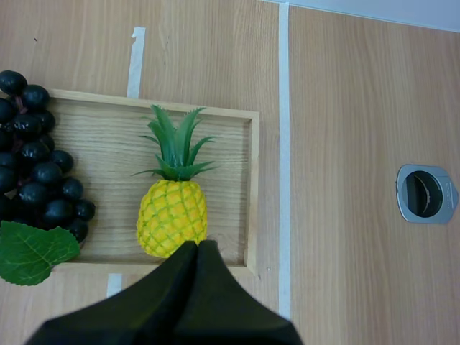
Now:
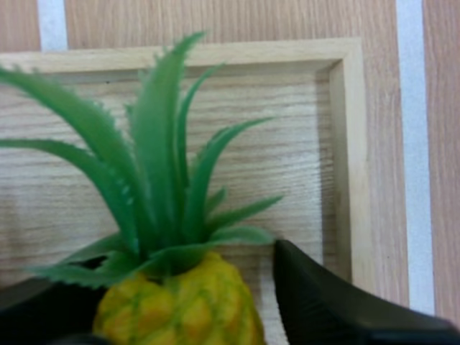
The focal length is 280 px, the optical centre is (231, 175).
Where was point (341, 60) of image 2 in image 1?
[251, 119]
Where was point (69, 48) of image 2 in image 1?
[139, 98]
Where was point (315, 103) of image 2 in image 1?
[242, 135]
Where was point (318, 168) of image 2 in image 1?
[241, 161]
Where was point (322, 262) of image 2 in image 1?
[239, 203]
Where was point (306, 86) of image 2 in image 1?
[239, 128]
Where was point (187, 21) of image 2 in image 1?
[192, 95]
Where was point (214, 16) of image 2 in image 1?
[204, 95]
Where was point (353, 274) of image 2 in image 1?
[250, 202]
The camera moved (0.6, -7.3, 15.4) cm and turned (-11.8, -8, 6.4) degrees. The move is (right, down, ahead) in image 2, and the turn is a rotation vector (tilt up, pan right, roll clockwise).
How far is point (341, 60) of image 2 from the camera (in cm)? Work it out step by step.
Same point in image 1: (251, 119)
Lens distortion: small
With the camera's turn undone = (251, 119) rotated by (11.8, 8, -6.4) degrees = (283, 49)
Shift in x = 283 - 341 = -58 px
Pixels from centre = 283 - 231 = 52 px
Depth = (focal length · move right - pixels from centre · move ahead) / shift = (280 · 0.6 - 52 · 15.4) / (-58) = (168 - 800.8) / (-58) = -632.8 / (-58) = 10.9 cm
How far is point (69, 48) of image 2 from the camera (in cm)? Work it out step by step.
Same point in image 1: (139, 98)
Lens distortion: small
With the camera's turn undone = (139, 98) rotated by (11.8, 8, -6.4) degrees = (164, 45)
Shift in x = 164 - 69 = 95 px
Pixels from centre = 164 - 231 = -67 px
Depth = (focal length · move right - pixels from centre · move ahead) / shift = (280 · 0.6 - (-67) · 15.4) / 95 = (168 - (-1031.8)) / 95 = 1199.8 / 95 = 12.6 cm
